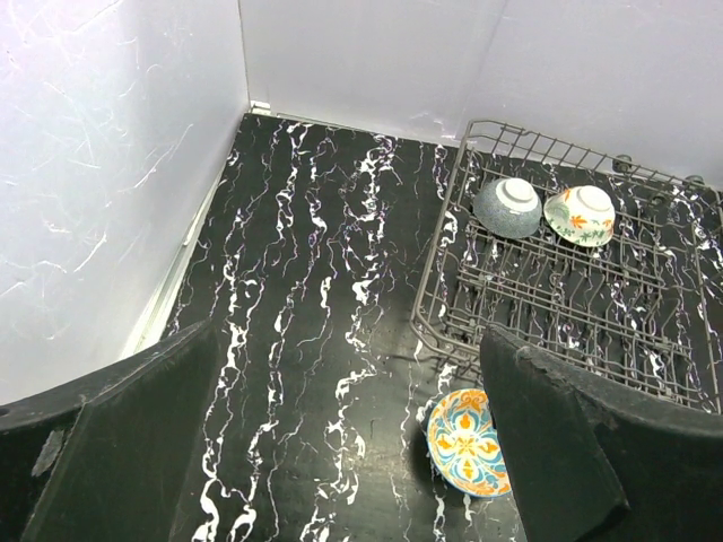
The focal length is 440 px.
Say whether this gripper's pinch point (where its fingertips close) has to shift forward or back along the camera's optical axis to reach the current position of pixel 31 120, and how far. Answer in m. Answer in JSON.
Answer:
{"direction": "forward", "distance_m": 0.207}

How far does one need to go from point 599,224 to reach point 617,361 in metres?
0.218

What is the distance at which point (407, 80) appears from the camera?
0.769m

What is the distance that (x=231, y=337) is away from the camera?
0.594 m

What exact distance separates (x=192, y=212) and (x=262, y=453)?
386 millimetres

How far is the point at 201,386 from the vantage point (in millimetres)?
132

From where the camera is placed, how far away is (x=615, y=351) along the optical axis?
0.646 meters

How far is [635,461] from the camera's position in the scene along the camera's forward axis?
0.230 ft

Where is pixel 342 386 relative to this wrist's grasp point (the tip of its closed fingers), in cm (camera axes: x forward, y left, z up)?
(42.6, 1.2, -12.7)

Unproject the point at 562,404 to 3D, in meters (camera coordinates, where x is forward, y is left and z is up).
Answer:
(0.094, -0.045, -0.028)

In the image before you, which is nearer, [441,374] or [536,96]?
[441,374]

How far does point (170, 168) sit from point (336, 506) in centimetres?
48.4

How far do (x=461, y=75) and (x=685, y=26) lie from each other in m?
0.322

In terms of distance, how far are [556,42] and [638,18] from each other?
111mm

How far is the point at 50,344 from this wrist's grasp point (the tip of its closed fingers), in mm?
426

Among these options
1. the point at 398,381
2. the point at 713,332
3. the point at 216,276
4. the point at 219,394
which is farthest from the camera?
the point at 713,332

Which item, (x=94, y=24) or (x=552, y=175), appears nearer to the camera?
(x=94, y=24)

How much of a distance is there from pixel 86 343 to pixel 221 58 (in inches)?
18.31

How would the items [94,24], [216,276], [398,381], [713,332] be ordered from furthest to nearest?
[713,332] > [216,276] > [398,381] > [94,24]

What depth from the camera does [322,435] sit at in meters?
0.541

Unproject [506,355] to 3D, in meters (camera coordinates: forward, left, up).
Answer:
(0.125, -0.043, -0.023)

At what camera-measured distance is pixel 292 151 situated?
31.03 inches

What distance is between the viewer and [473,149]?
2.754 ft

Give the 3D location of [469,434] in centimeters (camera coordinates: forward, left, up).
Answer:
(55.1, -14.5, -20.0)

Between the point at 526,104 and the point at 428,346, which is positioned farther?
the point at 526,104

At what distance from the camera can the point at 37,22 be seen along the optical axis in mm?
342

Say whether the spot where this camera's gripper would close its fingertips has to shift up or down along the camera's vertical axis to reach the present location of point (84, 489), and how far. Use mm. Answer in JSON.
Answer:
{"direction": "down", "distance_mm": 17}
